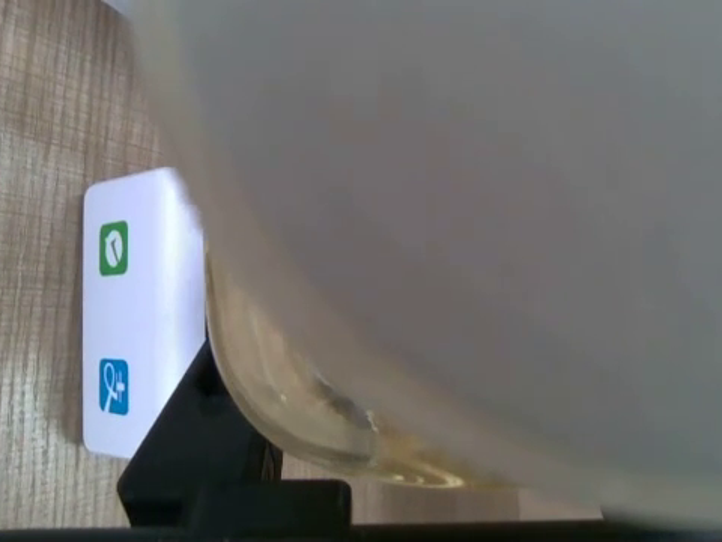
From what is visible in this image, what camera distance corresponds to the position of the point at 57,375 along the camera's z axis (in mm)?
174

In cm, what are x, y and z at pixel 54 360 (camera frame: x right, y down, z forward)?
(-10.7, 3.1, 17.4)

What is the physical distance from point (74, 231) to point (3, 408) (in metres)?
0.064

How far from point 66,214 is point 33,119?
34 millimetres

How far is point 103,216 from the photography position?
17.3 centimetres

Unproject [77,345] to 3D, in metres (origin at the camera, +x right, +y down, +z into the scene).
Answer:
(-0.102, 0.027, 0.180)

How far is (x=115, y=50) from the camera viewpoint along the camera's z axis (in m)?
0.199

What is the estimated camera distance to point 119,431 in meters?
0.161

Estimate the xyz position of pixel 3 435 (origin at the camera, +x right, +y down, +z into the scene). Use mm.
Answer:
(-116, 53, 161)

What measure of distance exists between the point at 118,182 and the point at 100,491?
0.113m

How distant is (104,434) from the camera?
6.51 inches

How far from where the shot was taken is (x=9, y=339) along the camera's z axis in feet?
0.538

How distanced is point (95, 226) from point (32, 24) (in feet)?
0.246

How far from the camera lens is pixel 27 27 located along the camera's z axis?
17.4 cm

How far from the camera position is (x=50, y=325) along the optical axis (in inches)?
6.84

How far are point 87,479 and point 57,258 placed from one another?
8.1cm

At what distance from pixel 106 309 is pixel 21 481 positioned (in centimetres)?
6.2

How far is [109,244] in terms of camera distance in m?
0.170
